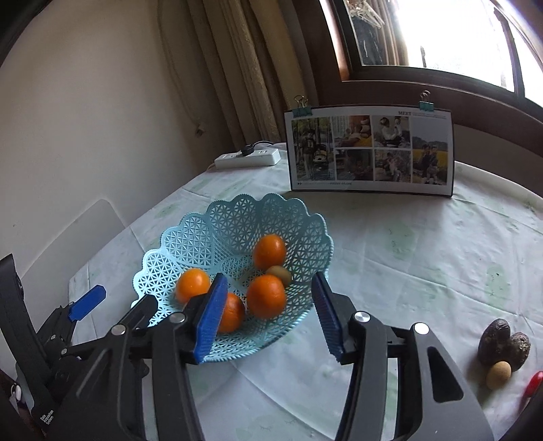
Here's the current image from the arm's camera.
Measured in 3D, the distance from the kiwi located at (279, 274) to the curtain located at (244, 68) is 75.6 centimeters.
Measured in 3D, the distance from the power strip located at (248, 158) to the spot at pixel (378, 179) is 32.5 centimeters.
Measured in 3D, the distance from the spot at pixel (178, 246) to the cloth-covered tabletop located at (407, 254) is 28.9 centimeters.
